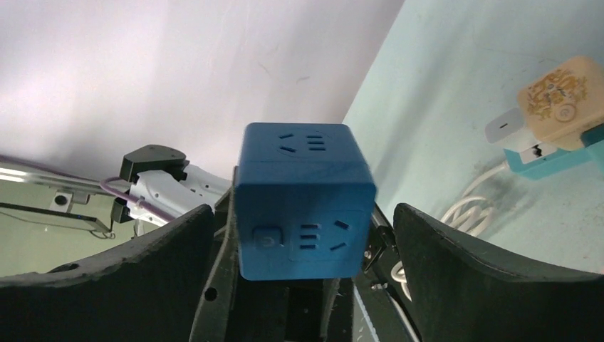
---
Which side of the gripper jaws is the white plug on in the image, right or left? Right.
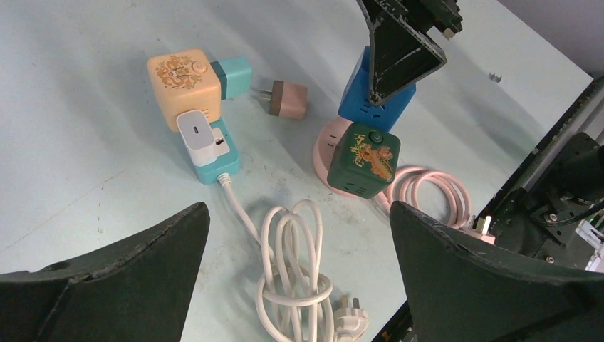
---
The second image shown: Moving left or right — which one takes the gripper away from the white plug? Right.
